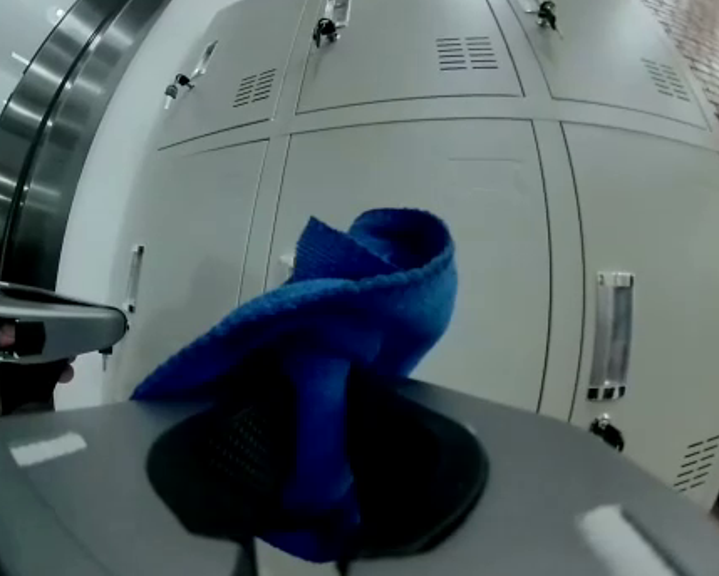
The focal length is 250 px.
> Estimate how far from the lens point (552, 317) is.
19.5 centimetres
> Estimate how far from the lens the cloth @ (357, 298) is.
8.4 centimetres
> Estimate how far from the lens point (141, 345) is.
29.1 centimetres
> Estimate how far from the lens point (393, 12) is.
23.9 centimetres
